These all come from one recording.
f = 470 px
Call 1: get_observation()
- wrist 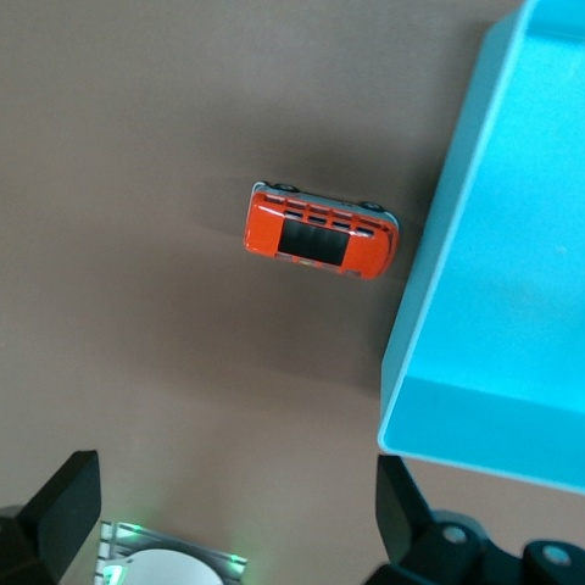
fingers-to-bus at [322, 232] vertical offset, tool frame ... up by 3 inches
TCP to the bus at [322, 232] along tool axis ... 7 inches
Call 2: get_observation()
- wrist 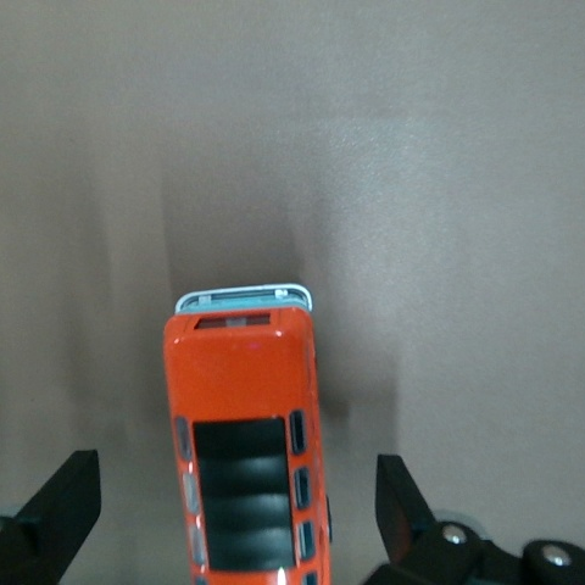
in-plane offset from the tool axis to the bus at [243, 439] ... right by 0 inches, up by 1 inch
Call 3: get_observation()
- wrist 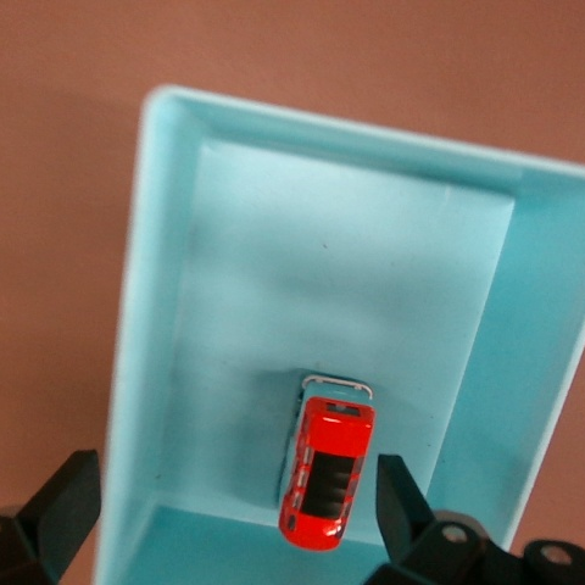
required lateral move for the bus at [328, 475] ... right
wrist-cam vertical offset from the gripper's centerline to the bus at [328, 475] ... down by 3 inches
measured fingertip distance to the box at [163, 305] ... 7 inches
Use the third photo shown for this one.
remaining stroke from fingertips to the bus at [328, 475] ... 6 inches
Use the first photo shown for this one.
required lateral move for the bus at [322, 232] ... right
